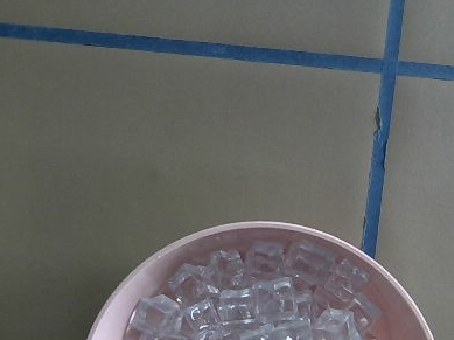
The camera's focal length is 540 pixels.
Would the ice at column 158, row 313 make it through a 4 cm-wide passage?
Yes.
the depth at the ice at column 158, row 313? Tell me briefly.
The depth of the ice at column 158, row 313 is 33.9 cm.
